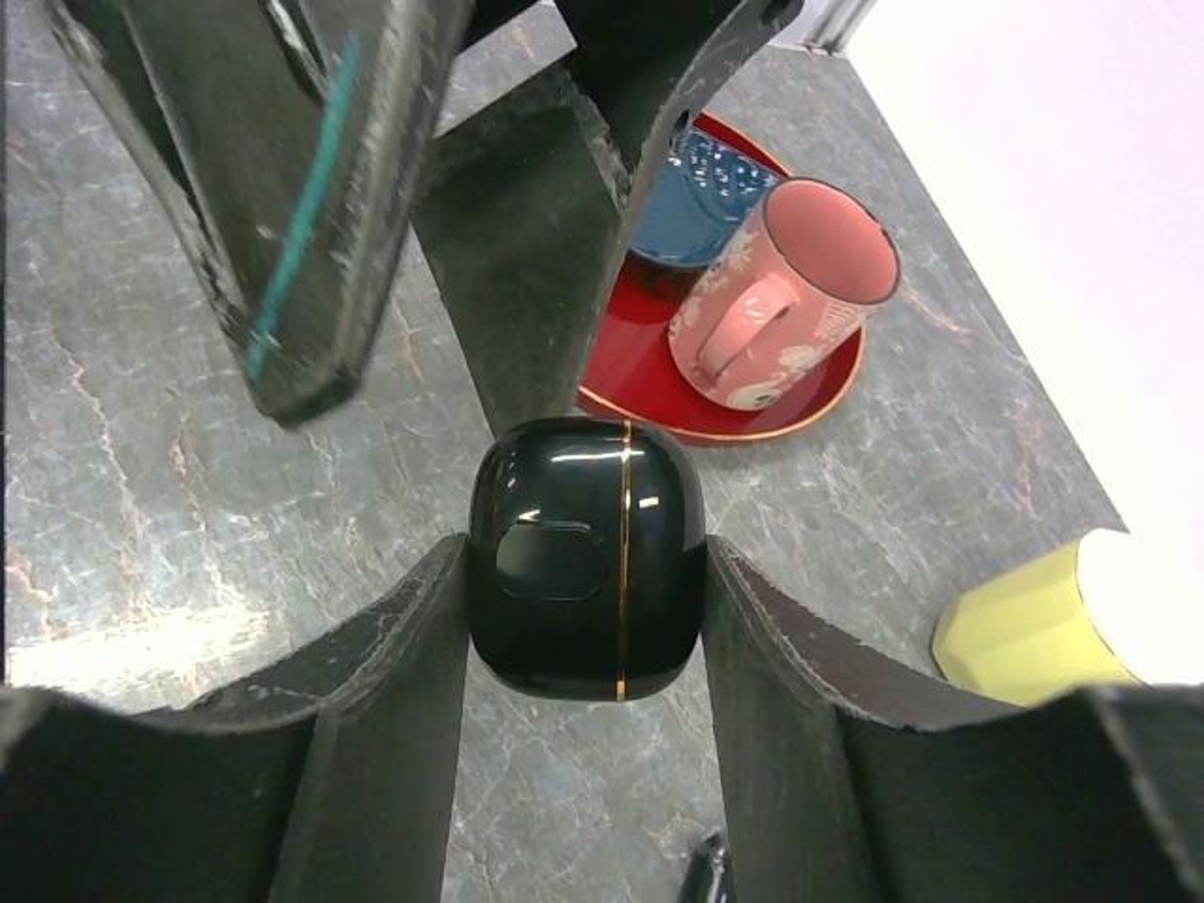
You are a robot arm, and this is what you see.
A ruler laid along the pink mug would read about 5.4 inches.
For the glossy black rounded charging case, the width is 1.7 inches.
Along the camera's viewing axis, the pink mug is 14.6 inches out.
Side to side, the width of the pink mug is about 3.1 inches.
The nearer to the camera, of the red plate and the blue dish, is the red plate.
